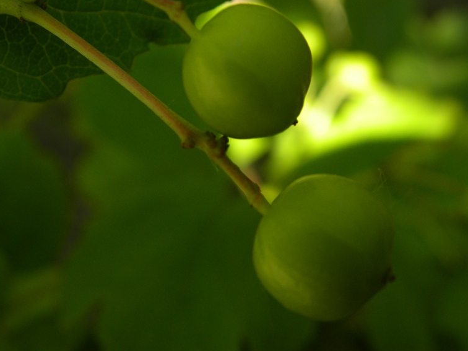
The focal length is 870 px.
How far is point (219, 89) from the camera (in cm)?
5.4
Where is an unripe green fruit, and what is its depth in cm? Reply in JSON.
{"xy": [324, 246], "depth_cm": 5.4}
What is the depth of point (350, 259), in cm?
5.4
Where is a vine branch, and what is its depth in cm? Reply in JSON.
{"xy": [154, 106], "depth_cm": 5.6}
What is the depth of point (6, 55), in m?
0.066
